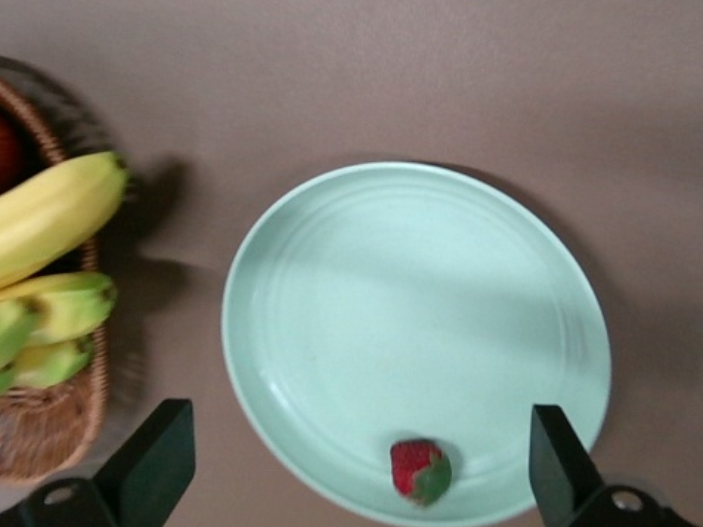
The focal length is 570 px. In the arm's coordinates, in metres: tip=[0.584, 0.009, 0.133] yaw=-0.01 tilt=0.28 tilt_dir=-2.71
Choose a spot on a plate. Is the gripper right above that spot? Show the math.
Plate: pixel (409, 303)
Where the gripper would land: (446, 287)
Offset right in the picture ≈ -0.020 m
Offset up in the picture ≈ -0.011 m
Picture right, in the arm's axes = (cos(yaw), sin(yaw)) = (cos(-0.01), sin(-0.01)) = (1.000, -0.010)
Picture up, in the arm's axes = (-sin(yaw), cos(yaw)) = (0.010, 1.000)
Move = offset right × picture right + offset up × picture up = -0.020 × (1.000, -0.010) + (-0.011) × (0.010, 1.000) = (-0.020, -0.011) m
New position = tip + move = (0.584, 0.009) + (-0.020, -0.011) = (0.564, -0.002) m
Length of the move = √((-0.020)² + (-0.011)²) = 0.023 m
Lined up (within 0.02 m)? 0.023 ≥ 0.02, so no
